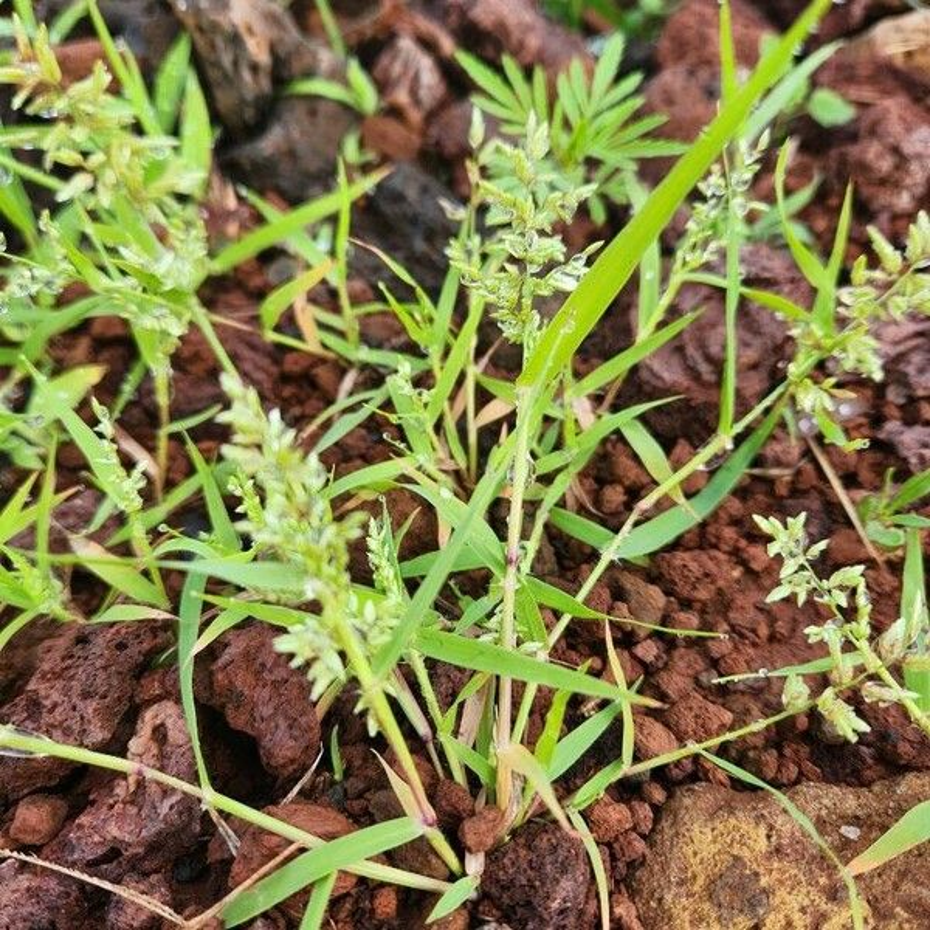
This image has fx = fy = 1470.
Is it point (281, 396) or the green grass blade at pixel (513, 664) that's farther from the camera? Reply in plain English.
My answer is point (281, 396).
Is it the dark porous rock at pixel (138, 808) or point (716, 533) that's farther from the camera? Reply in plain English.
My answer is point (716, 533).
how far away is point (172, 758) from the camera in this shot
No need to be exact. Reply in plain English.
It's roughly 24 cm from the lens.
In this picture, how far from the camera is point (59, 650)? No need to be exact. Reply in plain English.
25 cm.
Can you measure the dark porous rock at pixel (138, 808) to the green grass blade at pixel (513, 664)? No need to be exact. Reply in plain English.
7 cm or so.
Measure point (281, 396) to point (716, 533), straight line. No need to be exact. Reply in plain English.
9 cm or so.
